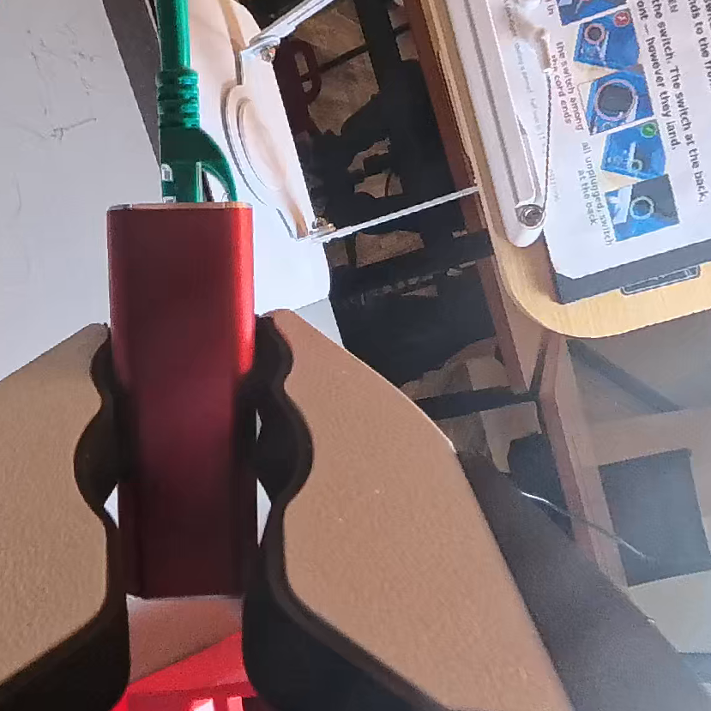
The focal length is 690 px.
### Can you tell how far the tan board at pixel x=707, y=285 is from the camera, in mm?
Roughly 423 mm

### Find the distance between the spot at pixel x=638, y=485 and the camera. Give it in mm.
Roughly 2424 mm

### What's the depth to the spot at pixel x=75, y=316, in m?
Roughly 0.269 m

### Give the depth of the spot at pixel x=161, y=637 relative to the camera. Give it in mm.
Roughly 278 mm

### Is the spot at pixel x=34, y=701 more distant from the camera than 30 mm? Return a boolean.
True

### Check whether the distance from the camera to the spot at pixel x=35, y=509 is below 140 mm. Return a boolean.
True

